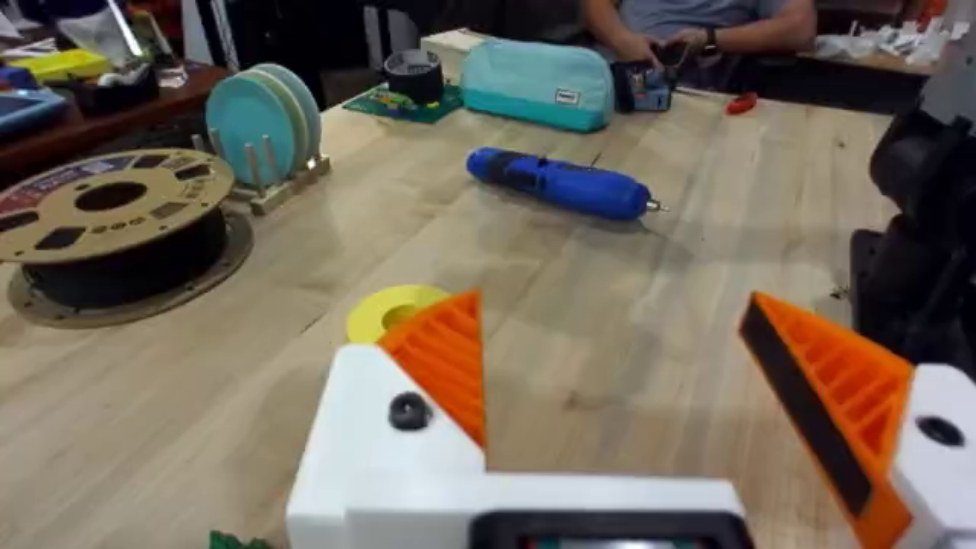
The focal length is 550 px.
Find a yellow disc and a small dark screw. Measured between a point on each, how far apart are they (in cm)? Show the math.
Yellow disc: pixel (391, 305), depth ≈ 43.4 cm
Small dark screw: pixel (937, 427), depth ≈ 14.3 cm
Offset across the image ≈ 19.0 cm
Depth offset = 43.4 - 14.3 = 29.1 cm
Distance = sqrt(offset across the image^2 + depth offset^2) = sqrt(19.0^2 + 29.1^2) = 34.8 cm
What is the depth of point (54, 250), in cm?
41.1
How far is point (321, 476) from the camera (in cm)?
11.7
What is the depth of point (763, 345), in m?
0.188
